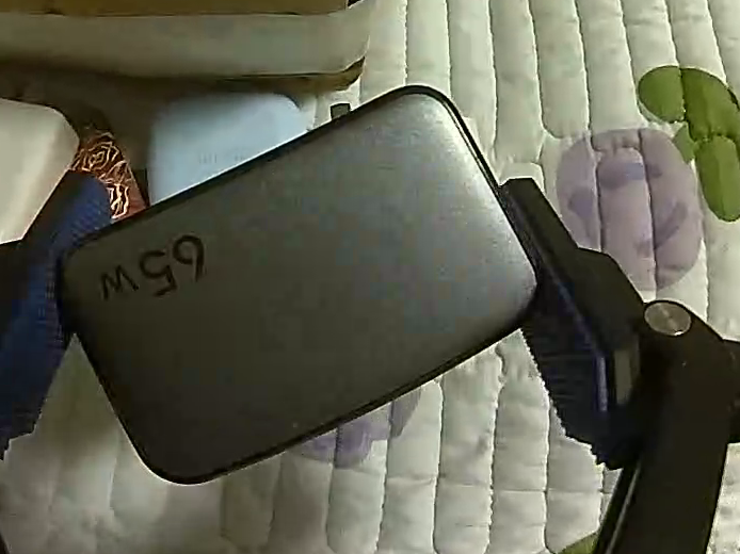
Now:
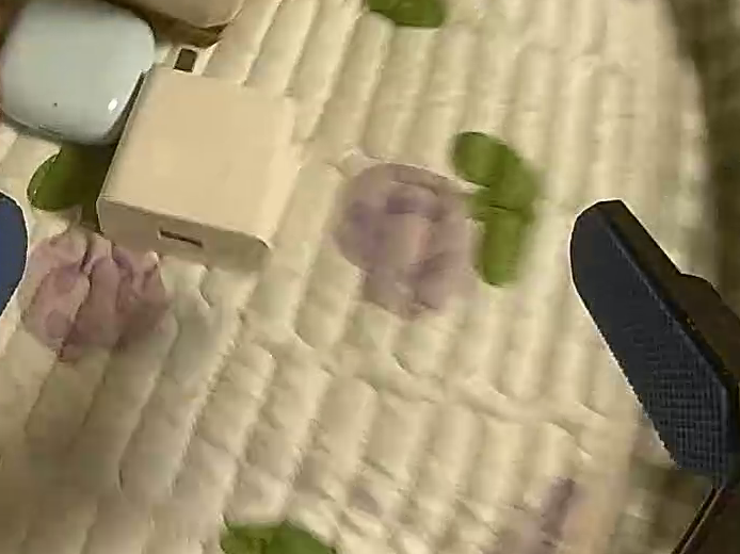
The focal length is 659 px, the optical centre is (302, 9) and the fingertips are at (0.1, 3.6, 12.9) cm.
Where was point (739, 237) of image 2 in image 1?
out of view
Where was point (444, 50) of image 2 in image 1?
out of view
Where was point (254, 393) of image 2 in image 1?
[540, 424]
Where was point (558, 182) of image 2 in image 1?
out of view
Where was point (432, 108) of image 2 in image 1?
[603, 60]
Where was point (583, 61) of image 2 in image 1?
out of view
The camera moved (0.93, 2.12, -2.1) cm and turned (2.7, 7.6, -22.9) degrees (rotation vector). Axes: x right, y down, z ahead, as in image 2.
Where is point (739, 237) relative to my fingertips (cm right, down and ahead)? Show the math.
Same point in image 1: out of view, so can't triangulate
Estimated depth: about 18.6 cm
Right of the camera: about 15.5 cm
Down from the camera: about 8.1 cm
Offset = (right, down, depth) - fingertips = (15.5, 8.1, 18.6) - (0.1, 3.6, 12.9) = (15.4, 4.5, 5.7) cm
Between the fingers? no
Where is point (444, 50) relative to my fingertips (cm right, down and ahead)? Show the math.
Same point in image 1: out of view, so can't triangulate
Estimated depth: about 23.2 cm
Right of the camera = (x - centre x) * depth / focal length = (444 - 302) * 23.2 / 659 = 5.0 cm
Down from the camera = (y - centre y) * depth / focal length = (50 - 9) * 23.2 / 659 = 1.4 cm
Offset = (right, down, depth) - fingertips = (5.0, 1.4, 23.2) - (0.1, 3.6, 12.9) = (4.9, -2.2, 10.3) cm
Between the fingers? no
